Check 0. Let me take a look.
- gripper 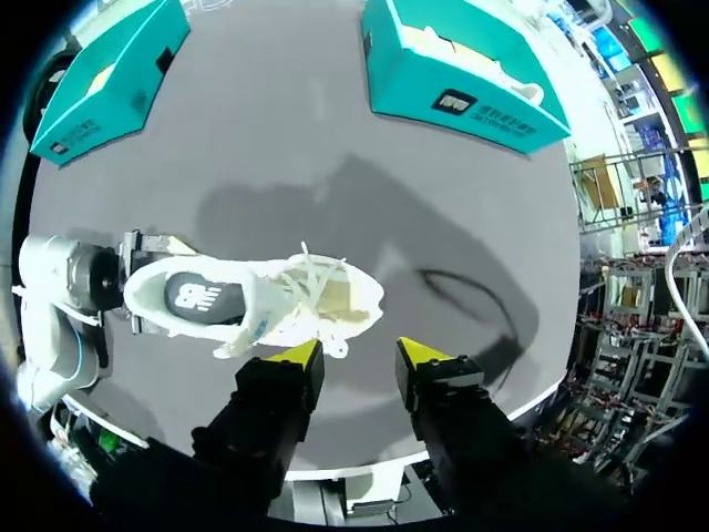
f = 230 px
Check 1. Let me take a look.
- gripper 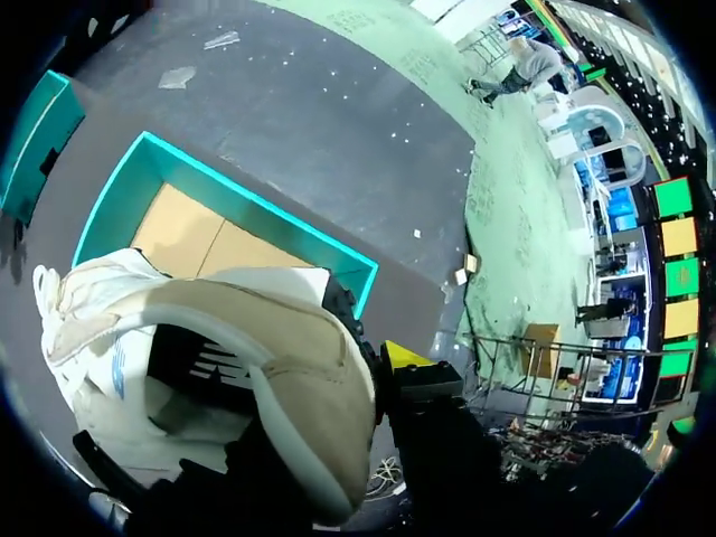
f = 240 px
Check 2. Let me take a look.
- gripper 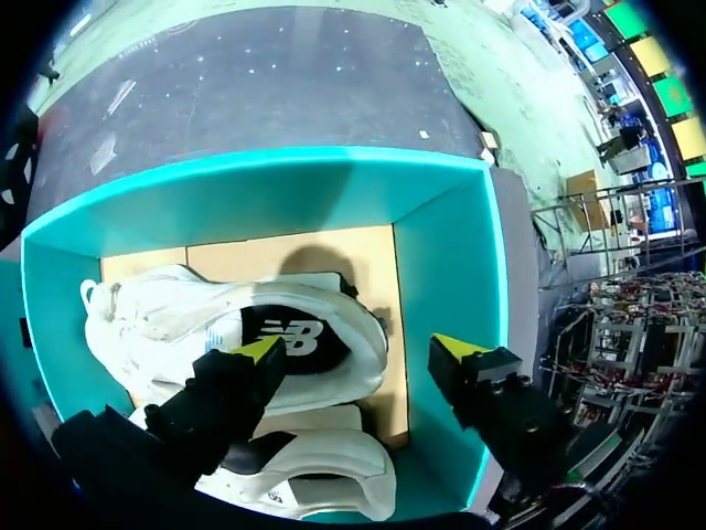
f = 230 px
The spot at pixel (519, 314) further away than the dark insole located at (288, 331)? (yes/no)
yes

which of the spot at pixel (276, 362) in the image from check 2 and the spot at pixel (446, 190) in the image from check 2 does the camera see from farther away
It's the spot at pixel (446, 190) in the image from check 2.

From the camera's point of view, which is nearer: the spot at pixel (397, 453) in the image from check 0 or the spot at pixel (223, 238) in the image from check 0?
The spot at pixel (223, 238) in the image from check 0 is closer.

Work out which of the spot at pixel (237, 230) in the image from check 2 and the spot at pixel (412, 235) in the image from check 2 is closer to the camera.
The spot at pixel (237, 230) in the image from check 2 is nearer.

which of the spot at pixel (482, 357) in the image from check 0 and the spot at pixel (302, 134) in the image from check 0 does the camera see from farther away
The more distant is the spot at pixel (482, 357) in the image from check 0.

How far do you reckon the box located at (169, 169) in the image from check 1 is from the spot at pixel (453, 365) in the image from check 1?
approx 73.2 inches

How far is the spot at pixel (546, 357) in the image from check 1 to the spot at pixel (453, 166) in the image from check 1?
About 84.1 inches apart.

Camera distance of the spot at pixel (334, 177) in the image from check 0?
Maybe 11.9 inches.

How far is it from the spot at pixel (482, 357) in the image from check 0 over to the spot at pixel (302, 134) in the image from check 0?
~18.6 inches

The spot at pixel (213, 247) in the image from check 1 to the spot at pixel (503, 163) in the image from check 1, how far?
About 117.8 inches, straight-line.

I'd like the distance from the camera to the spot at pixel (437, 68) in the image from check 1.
The camera is 83.2 inches from the spot at pixel (437, 68) in the image from check 1.

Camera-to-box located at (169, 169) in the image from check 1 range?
9.2 inches from the camera.

